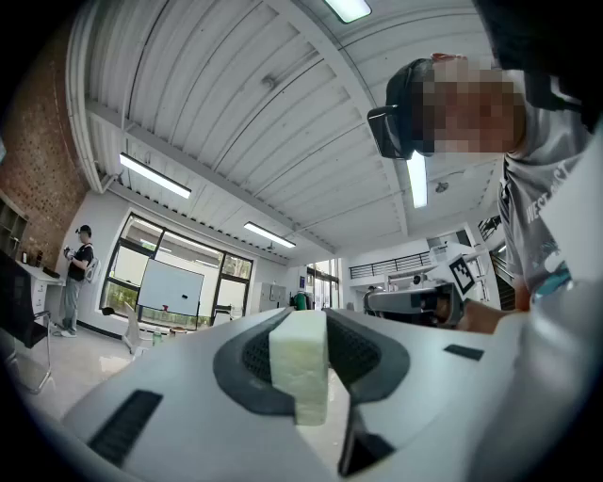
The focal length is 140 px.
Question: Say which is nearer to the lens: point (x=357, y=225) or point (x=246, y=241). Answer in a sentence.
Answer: Weighing point (x=357, y=225) against point (x=246, y=241) for camera distance, the nearer is point (x=357, y=225).

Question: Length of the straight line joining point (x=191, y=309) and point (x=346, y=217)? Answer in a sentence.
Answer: The direct distance between point (x=191, y=309) and point (x=346, y=217) works out to 12.2 feet.

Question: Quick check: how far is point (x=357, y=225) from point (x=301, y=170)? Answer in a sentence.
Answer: In the real scene, point (x=357, y=225) and point (x=301, y=170) are separated by 6.0 feet, point to point.

